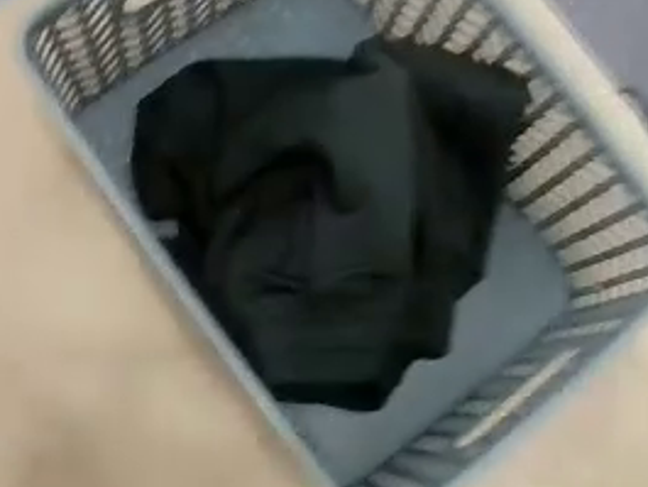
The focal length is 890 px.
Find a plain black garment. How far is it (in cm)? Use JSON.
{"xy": [328, 228], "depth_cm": 36.5}
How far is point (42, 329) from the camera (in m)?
0.50
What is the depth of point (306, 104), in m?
0.39
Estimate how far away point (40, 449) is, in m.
0.49
